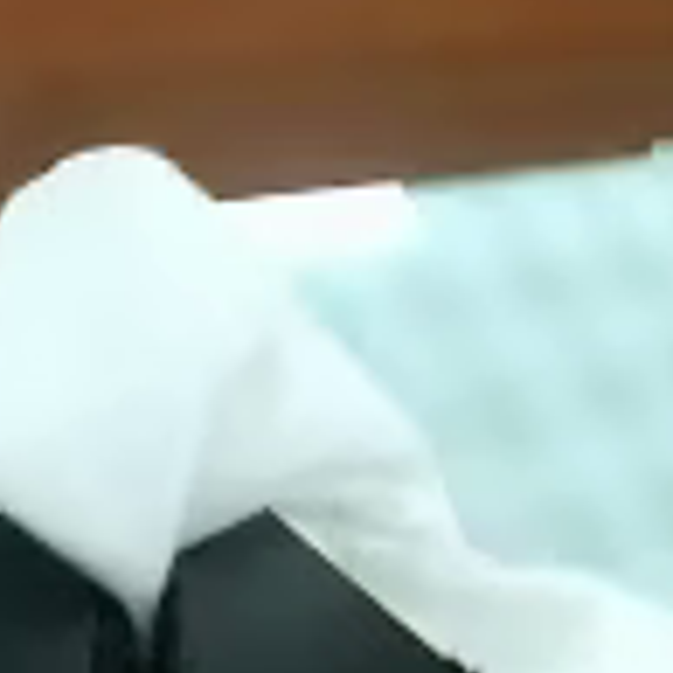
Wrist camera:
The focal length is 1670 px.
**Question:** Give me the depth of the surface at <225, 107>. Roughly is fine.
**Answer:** About 36 cm.

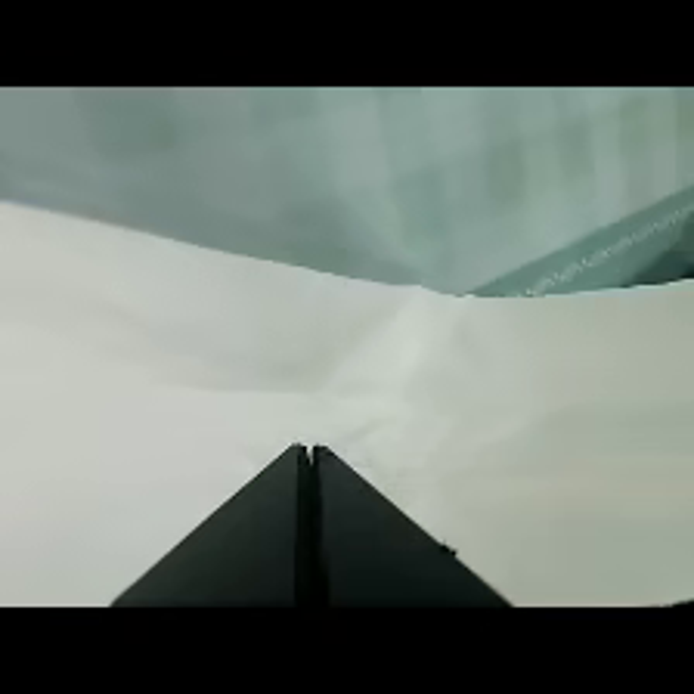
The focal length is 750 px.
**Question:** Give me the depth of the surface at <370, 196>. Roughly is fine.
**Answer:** About 39 cm.

